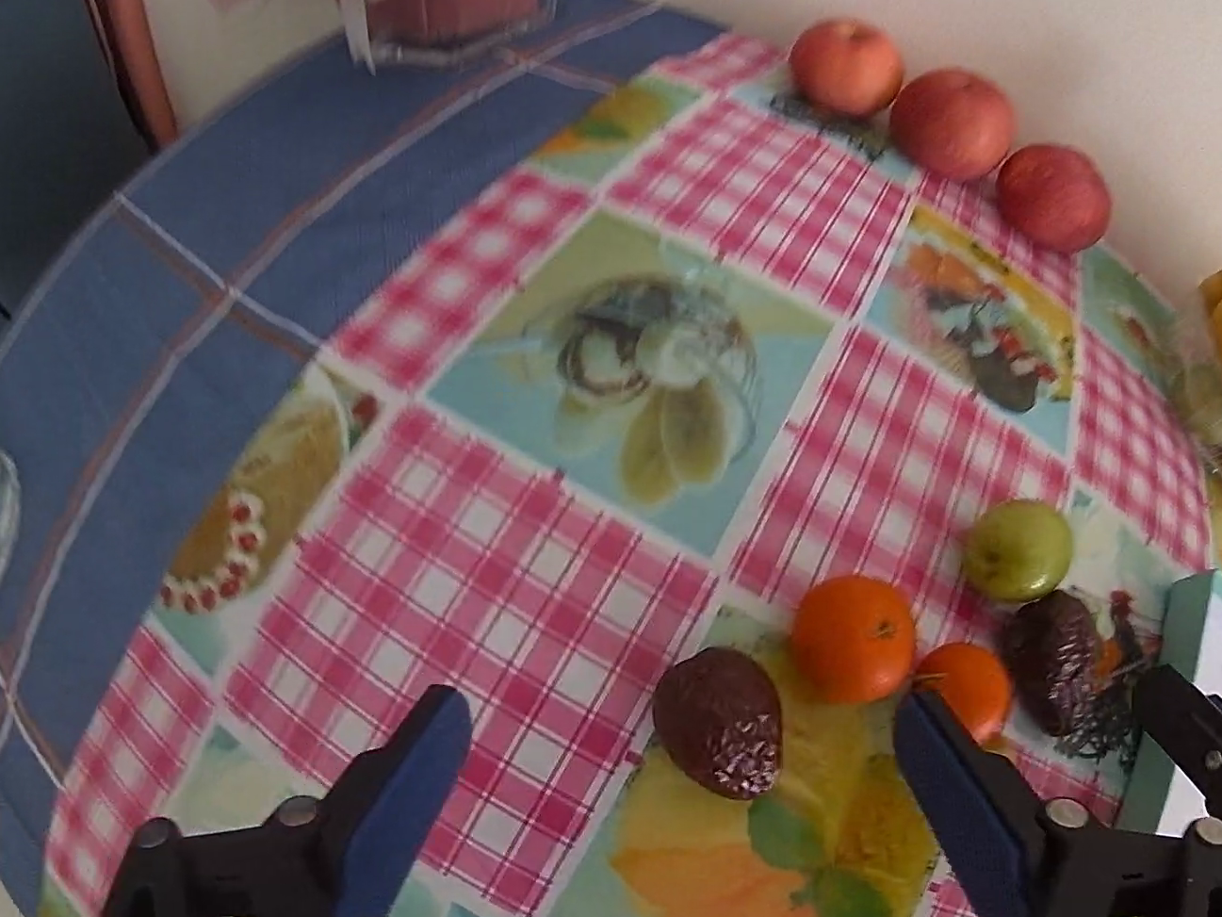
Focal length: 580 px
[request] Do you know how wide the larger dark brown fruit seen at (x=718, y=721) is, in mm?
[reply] Something like 32 millimeters.
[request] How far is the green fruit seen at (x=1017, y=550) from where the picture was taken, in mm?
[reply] Approximately 168 millimeters.
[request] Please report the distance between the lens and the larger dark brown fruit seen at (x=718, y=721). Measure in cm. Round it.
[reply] Approximately 14 centimeters.
